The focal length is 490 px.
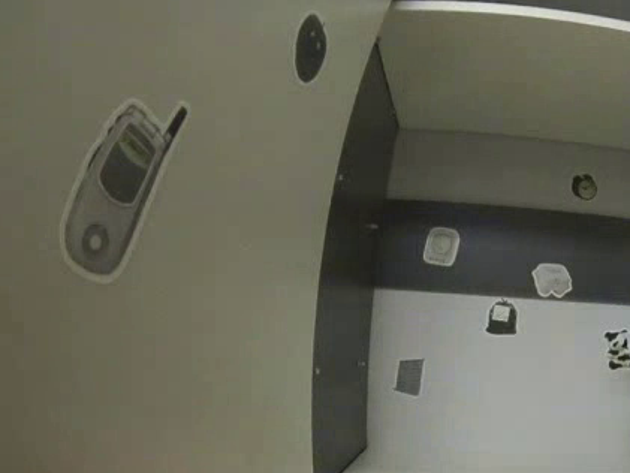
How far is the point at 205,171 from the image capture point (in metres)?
0.157

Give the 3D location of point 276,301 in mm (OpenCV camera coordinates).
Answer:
(-18, 32, 218)

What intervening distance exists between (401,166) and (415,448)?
1.201ft

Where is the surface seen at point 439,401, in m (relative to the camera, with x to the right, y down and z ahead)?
(0.127, 0.201, 0.474)

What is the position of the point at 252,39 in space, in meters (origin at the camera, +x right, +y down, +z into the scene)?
(-0.032, -0.082, 0.167)

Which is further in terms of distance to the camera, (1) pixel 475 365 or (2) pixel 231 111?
(1) pixel 475 365

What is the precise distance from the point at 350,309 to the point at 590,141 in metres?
0.361

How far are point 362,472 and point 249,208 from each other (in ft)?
1.055

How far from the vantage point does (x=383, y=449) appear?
48.0 centimetres

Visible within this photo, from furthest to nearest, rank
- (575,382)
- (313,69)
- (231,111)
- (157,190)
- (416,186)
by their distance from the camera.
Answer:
(416,186), (575,382), (313,69), (231,111), (157,190)

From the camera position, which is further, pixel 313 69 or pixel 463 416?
pixel 463 416

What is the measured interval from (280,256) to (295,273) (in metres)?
0.022

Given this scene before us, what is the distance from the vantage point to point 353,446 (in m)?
0.433

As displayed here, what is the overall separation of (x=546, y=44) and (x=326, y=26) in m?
0.234

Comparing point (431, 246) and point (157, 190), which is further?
point (431, 246)

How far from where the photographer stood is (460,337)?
0.485 metres

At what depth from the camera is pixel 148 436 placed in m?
0.121

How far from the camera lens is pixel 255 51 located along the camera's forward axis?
17.3 cm

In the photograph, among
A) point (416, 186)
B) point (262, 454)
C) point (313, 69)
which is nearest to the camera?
point (262, 454)

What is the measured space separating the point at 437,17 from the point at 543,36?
9.3 cm

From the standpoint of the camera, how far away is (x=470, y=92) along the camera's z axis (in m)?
0.469

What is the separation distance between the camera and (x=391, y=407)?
0.490m

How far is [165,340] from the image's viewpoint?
0.447ft
